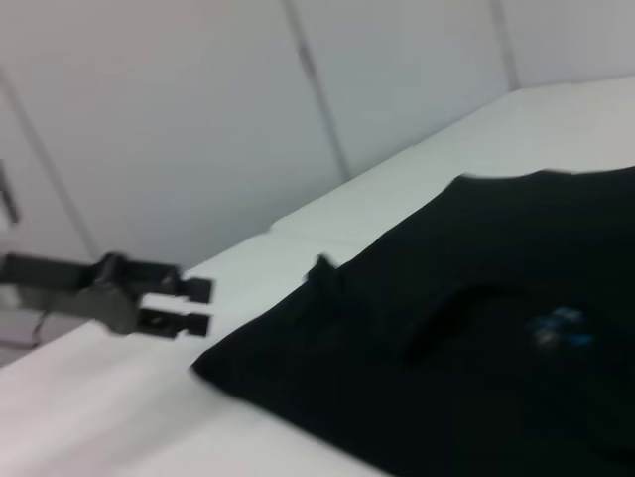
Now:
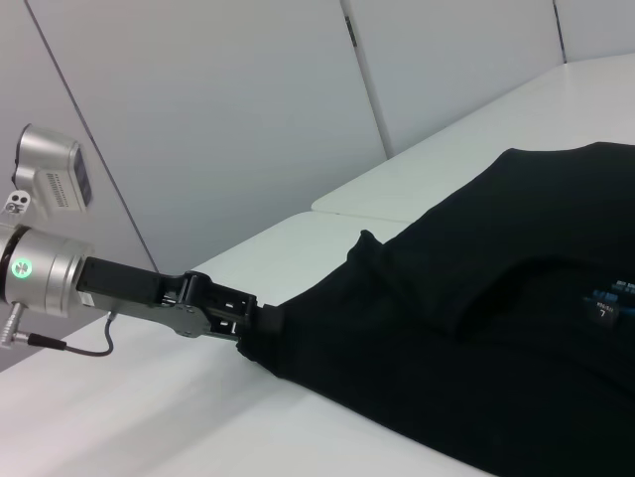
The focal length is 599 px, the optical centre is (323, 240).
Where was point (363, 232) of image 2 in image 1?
[321, 254]
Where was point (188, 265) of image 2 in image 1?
hidden
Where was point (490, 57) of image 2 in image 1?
[445, 83]
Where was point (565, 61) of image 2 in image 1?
[515, 88]
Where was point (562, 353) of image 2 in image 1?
[504, 377]
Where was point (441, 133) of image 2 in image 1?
[397, 156]
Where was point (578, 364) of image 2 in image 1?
[519, 388]
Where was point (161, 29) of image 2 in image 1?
[119, 50]
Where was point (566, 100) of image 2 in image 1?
[515, 128]
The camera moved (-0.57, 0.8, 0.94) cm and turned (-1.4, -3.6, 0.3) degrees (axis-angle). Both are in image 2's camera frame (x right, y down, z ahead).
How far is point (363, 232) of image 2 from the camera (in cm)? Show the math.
In image 1: (321, 254)
Lens distortion: small
Corrected for the turn = (321, 254) rotated by (1.4, 3.6, -0.3) degrees = (359, 239)
Shift in y = 239 - 232 = 7 px, too small to triangulate
Estimated depth ≈ 63.2 cm
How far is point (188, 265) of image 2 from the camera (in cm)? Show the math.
In image 1: hidden, so can't triangulate
Estimated depth ≈ 86.2 cm
